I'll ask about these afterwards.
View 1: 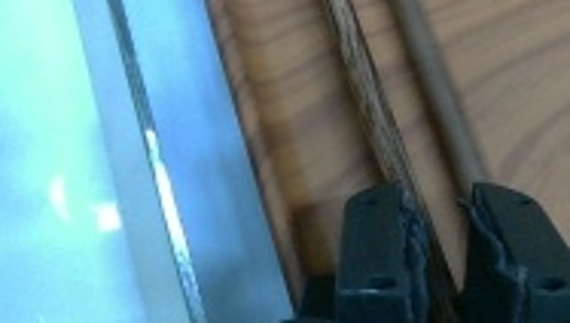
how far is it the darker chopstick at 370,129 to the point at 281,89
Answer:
approx. 0.018 m
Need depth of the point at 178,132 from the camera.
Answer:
approx. 0.120 m
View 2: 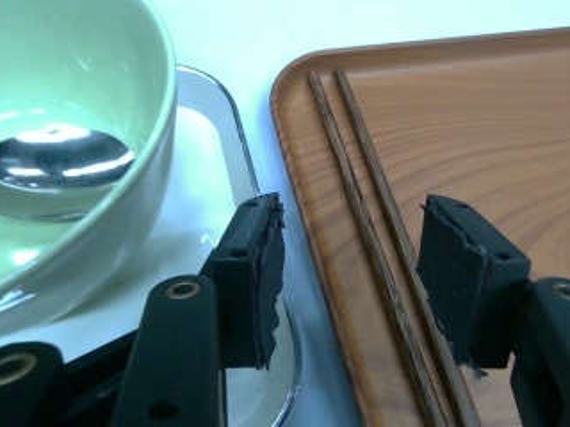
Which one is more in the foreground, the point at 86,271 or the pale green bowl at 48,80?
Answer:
the point at 86,271
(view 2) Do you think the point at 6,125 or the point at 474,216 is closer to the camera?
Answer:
the point at 474,216
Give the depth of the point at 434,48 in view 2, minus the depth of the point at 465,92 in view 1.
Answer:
0.070 m
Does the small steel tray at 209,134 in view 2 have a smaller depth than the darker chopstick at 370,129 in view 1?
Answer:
no
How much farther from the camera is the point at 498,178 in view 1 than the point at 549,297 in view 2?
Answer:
0.053 m
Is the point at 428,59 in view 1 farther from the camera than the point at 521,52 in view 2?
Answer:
no
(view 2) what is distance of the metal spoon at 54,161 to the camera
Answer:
approx. 0.129 m
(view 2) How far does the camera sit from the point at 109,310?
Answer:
approx. 0.136 m
